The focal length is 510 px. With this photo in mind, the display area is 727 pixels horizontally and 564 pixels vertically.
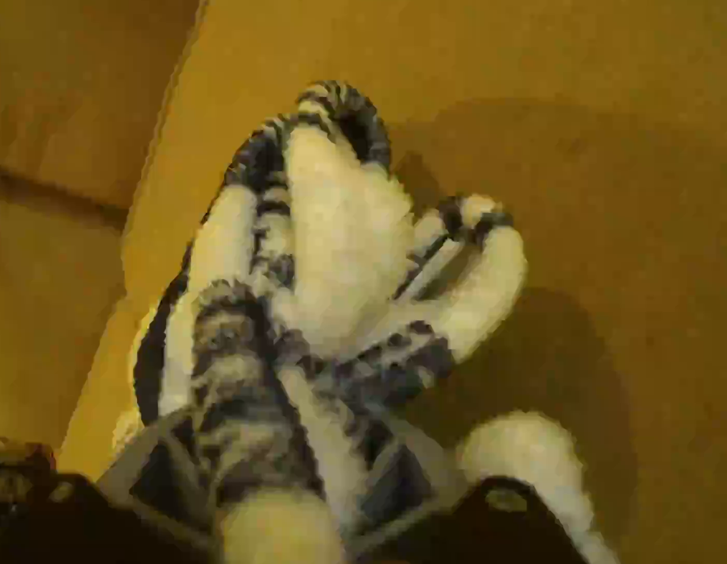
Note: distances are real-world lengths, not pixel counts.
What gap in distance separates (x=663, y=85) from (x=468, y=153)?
0.077m

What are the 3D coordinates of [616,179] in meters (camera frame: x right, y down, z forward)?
(0.092, -0.036, 0.184)

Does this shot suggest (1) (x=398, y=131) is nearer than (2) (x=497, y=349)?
No

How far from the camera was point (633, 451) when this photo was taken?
0.187 meters

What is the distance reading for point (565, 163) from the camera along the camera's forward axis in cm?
19.4

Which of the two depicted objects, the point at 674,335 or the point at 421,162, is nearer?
the point at 674,335

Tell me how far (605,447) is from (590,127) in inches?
4.68

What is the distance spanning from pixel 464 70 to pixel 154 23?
29.5 centimetres

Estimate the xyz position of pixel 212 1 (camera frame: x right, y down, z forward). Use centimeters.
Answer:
(-10.3, -19.8, 32.7)

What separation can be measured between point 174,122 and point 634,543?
0.387m

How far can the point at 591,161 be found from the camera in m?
0.188

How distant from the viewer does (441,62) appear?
221 millimetres

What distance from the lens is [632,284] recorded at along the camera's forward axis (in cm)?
18.4

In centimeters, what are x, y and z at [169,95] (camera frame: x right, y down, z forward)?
(-15.2, -15.0, 37.8)

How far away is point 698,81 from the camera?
0.537 feet

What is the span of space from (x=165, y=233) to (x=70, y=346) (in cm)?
34.7

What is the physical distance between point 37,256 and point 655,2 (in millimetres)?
633

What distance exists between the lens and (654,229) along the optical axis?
0.177 m

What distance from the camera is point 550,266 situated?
0.201m

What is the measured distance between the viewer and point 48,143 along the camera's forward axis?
456 mm

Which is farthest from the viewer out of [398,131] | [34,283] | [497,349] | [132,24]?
[34,283]

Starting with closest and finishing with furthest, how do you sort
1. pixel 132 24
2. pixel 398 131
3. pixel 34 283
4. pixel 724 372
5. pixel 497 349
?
pixel 724 372 < pixel 497 349 < pixel 398 131 < pixel 132 24 < pixel 34 283

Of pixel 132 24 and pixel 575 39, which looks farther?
pixel 132 24
